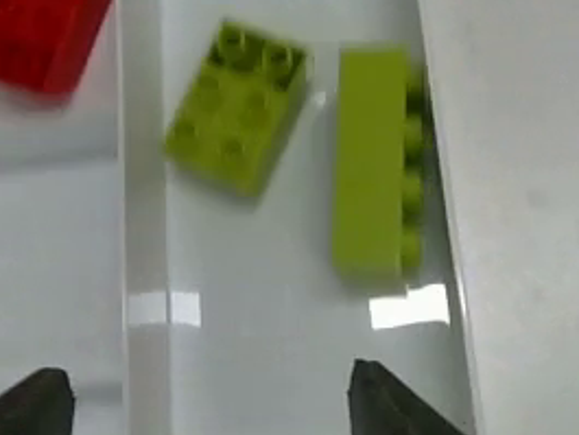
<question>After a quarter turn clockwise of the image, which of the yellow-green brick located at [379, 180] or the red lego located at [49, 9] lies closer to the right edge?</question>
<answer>The red lego.</answer>
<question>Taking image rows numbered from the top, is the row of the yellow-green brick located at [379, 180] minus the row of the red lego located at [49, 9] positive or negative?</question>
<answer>Positive.</answer>
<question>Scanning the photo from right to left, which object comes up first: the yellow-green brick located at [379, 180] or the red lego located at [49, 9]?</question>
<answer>The yellow-green brick.</answer>
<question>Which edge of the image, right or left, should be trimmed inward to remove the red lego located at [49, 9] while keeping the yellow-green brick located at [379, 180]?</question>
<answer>Left.</answer>
